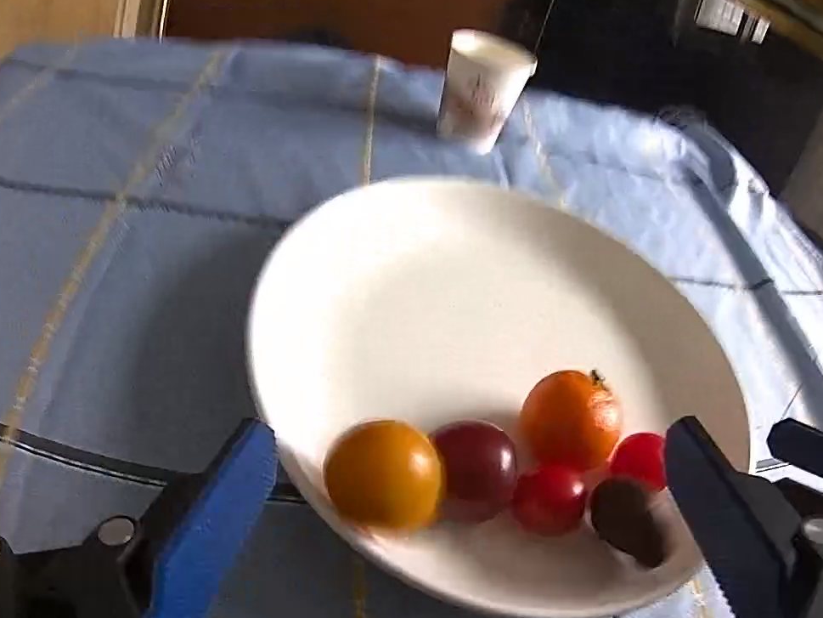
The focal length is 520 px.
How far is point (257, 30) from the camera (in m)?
1.027
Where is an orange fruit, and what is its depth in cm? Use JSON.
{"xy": [572, 416], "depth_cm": 20.5}
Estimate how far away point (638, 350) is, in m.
0.305
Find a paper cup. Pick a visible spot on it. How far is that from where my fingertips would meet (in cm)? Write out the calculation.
Where the fingertips would meet: at (468, 420), depth ≈ 13.1 cm
Paper cup: at (487, 75), depth ≈ 38.3 cm
Forward = object depth - fingertip depth = 38.3 - 13.1 = 25.2 cm
Right of the fingertips ≈ 1.5 cm
Down from the fingertips ≈ -19.7 cm
Straight-line distance = sqrt(forward^2 + right^2 + down^2) = sqrt(25.2^2 + 1.5^2 + (-19.7)^2) = 32.0 cm
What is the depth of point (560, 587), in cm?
17.4
